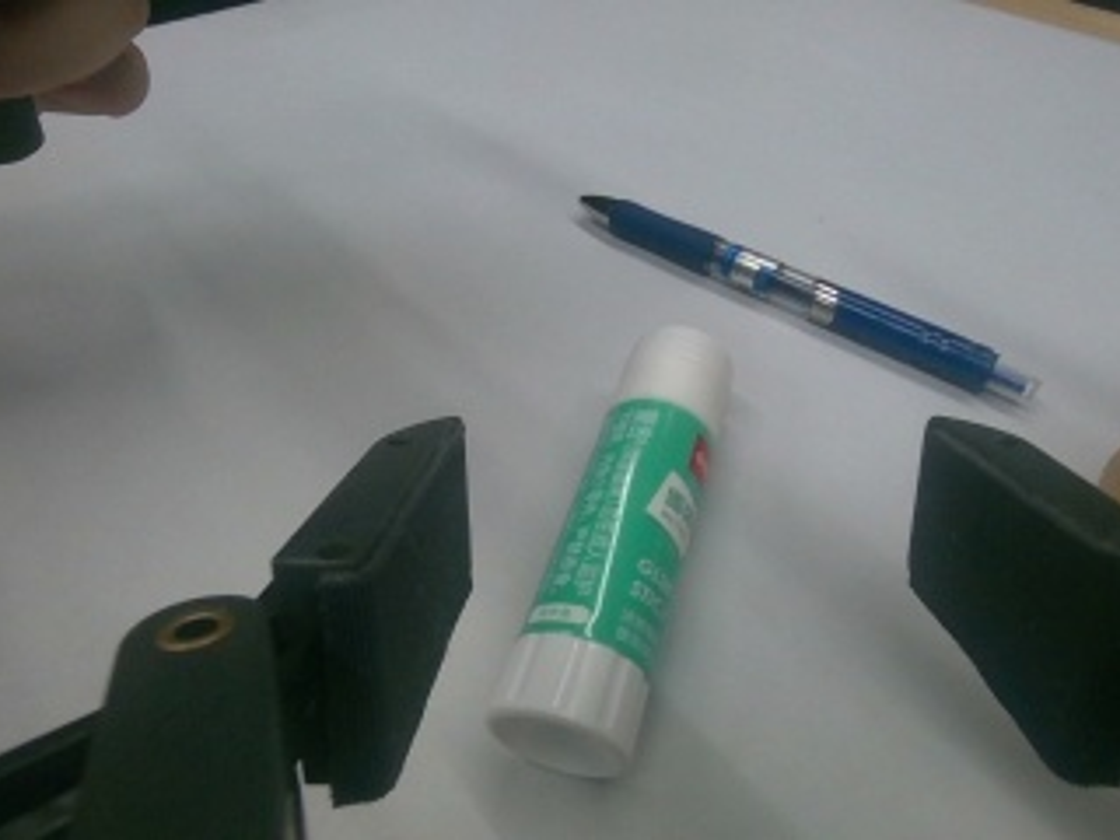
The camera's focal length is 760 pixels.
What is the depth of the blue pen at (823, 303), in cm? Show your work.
True span: about 14.5 cm
Opposite edges: (583, 200), (1030, 392)
Span in the image = sqrt((1030 - 583)^2 + (392 - 200)^2) = 486 px
Depth = focal length * true span / span in the image = 760 * 14.5 / 486 = 22.7 cm
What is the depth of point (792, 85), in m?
0.328
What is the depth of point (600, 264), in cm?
24.2
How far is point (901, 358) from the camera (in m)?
0.205
